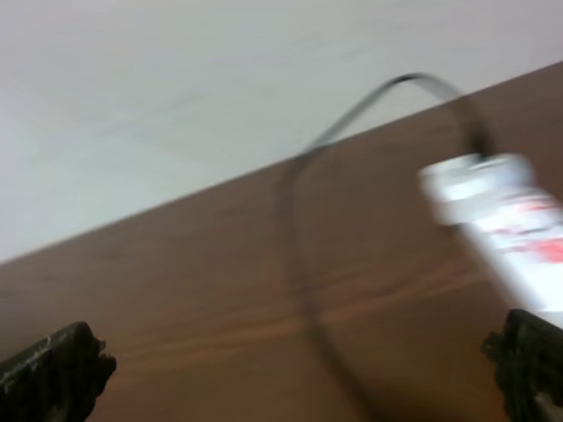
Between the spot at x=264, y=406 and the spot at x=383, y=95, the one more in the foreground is the spot at x=264, y=406.
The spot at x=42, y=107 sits 57 cm from the camera.
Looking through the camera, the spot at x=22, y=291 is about 58 cm away.
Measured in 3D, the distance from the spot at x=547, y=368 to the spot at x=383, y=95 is 54 cm.
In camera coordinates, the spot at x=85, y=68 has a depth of 54 cm.
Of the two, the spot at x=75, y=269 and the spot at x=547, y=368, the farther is the spot at x=75, y=269.
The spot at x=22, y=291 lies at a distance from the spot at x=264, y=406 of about 47 cm.
